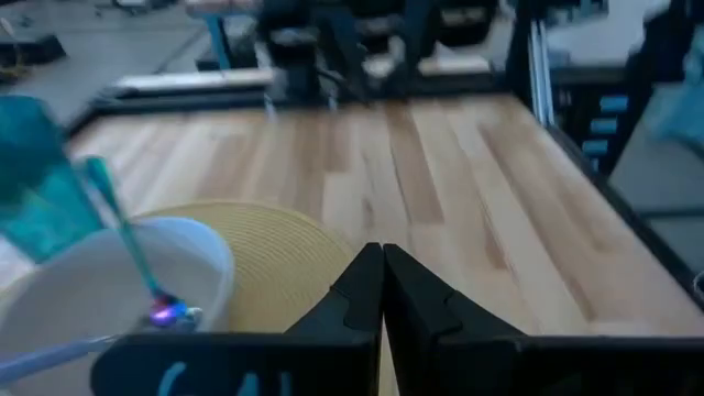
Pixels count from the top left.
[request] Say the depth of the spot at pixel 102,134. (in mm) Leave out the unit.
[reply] 586
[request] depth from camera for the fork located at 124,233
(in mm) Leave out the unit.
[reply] 285
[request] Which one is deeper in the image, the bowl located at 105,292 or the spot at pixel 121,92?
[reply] spot at pixel 121,92
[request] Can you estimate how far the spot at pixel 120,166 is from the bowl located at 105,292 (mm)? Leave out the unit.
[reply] 293
